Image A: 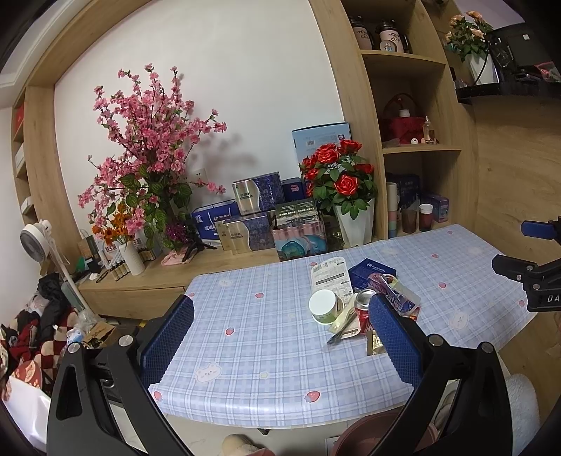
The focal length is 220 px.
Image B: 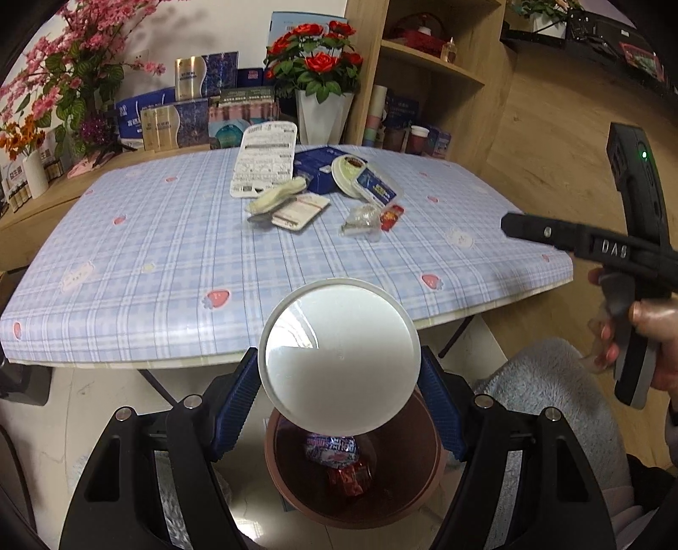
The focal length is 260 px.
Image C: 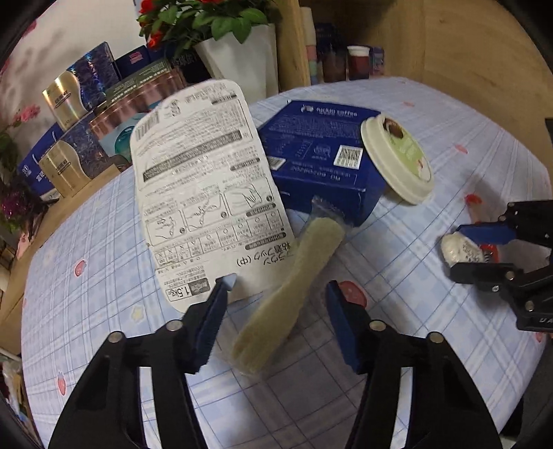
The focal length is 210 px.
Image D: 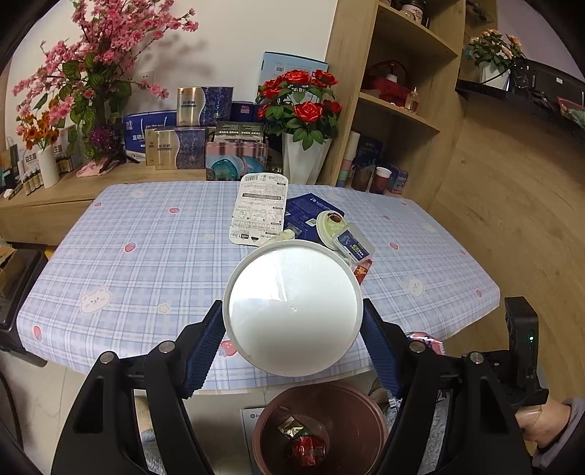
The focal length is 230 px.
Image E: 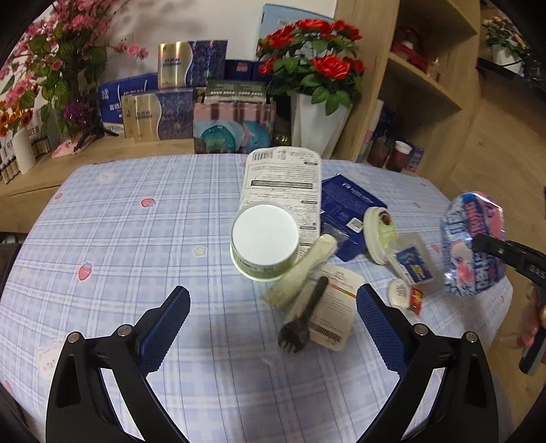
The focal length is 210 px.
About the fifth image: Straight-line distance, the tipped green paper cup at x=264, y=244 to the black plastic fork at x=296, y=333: 9.4 cm.
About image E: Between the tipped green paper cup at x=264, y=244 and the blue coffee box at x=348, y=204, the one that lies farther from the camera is the blue coffee box.
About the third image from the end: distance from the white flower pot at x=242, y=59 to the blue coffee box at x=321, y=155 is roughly 31.7 cm
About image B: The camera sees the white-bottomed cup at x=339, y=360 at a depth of 10.8 cm.
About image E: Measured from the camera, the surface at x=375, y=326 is 8.3 cm away.
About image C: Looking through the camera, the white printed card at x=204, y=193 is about 14.4 cm away.
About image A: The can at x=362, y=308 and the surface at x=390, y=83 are 108.1 cm apart.
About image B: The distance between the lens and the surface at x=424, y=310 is 29.8 cm.
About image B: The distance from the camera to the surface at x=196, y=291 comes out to 25.4 cm.
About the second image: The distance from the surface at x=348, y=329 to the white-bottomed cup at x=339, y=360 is 1.4 cm.
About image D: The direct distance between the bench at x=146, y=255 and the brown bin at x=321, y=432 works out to 61.4 cm.
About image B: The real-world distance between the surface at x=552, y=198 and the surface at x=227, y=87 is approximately 110.7 cm.
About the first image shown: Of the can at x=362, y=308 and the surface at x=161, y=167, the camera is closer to the can at x=362, y=308.
